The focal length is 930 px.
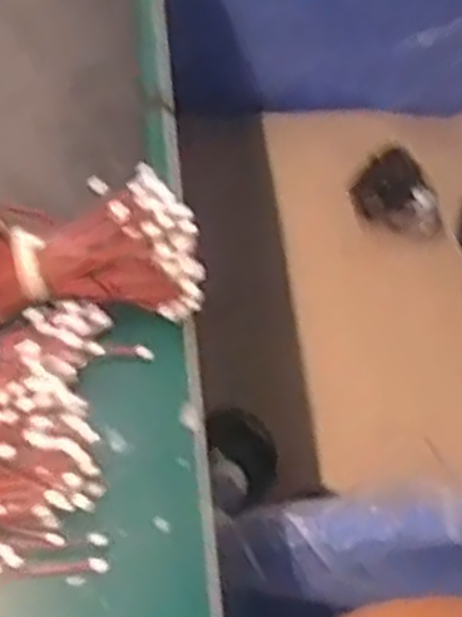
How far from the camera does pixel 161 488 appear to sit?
374 mm

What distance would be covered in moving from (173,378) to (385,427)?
0.42 meters

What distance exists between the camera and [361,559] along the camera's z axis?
53.7 cm

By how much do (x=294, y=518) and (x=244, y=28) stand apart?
0.51m

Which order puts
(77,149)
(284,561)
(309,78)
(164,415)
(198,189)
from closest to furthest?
(164,415) < (77,149) < (284,561) < (198,189) < (309,78)

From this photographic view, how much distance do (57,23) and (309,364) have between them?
0.42m

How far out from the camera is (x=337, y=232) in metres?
0.90

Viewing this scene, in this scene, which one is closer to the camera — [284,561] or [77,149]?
[77,149]

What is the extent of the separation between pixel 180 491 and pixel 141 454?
0.02 metres

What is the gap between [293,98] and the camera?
0.95 m

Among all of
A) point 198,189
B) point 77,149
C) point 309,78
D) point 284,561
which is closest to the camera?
point 77,149

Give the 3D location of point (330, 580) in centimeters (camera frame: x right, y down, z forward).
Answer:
(5.8, 15.9, 53.9)

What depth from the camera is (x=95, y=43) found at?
0.50 m

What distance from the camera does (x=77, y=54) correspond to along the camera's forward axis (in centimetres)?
49.7

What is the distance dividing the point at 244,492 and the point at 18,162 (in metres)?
0.32

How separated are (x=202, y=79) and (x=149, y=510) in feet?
1.83

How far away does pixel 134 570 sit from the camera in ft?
1.16

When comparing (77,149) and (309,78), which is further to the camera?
(309,78)

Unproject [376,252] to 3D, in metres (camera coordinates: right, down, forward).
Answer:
(0.140, -0.054, 0.896)

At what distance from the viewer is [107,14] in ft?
1.66

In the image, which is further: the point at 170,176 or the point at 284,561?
the point at 284,561

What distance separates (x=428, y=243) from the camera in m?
0.92

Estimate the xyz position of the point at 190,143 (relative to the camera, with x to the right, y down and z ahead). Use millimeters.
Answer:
(-36, -148, 836)
